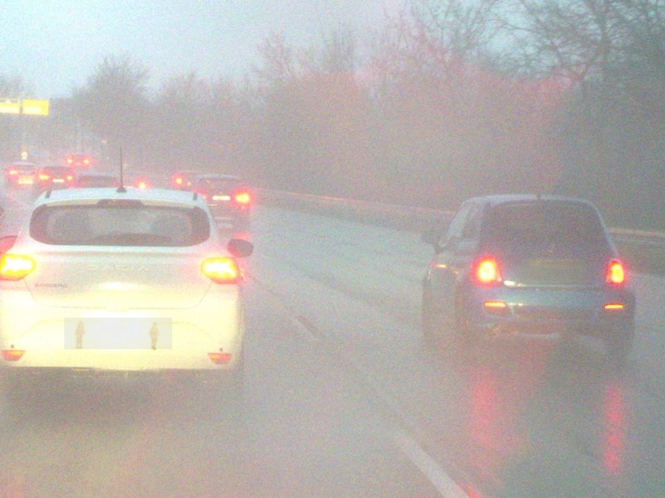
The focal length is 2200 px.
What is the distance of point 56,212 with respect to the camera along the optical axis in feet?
45.2

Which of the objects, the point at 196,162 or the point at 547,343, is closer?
the point at 196,162

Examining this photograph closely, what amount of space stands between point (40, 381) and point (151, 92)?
1.92 metres

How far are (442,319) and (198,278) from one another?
18.7ft

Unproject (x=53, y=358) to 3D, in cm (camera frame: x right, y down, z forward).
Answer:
(-173, 68, 1364)

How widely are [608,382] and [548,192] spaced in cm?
172

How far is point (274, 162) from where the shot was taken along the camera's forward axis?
13666 mm

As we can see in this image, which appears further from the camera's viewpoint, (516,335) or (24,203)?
(516,335)

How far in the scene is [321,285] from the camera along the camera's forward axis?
13683mm

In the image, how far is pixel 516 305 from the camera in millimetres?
19247

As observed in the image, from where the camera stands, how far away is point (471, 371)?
19.3 m

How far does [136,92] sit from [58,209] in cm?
90

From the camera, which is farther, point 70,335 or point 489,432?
point 489,432

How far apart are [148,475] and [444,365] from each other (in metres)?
6.04

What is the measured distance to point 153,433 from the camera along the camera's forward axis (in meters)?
13.6

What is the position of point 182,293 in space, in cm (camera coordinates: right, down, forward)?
(-93, 28, 1363)

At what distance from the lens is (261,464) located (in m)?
13.6

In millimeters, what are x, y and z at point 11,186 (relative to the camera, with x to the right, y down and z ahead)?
(-1993, -387, 13592)

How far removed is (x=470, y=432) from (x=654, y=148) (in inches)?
116

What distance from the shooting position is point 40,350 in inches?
535

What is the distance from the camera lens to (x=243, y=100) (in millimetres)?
13670
